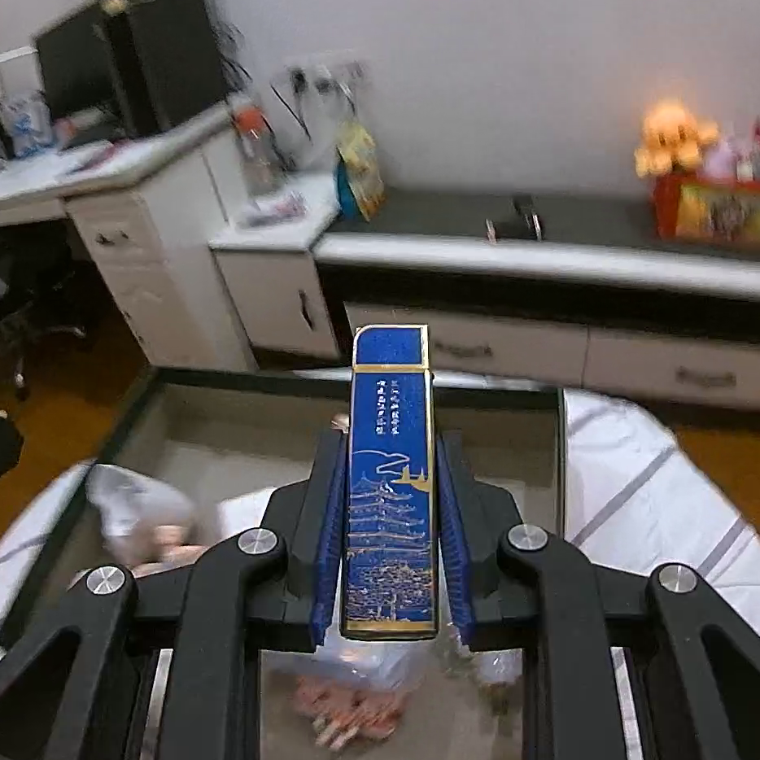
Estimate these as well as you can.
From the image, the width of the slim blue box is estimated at 2 cm.
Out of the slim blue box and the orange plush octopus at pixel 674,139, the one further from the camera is the orange plush octopus.
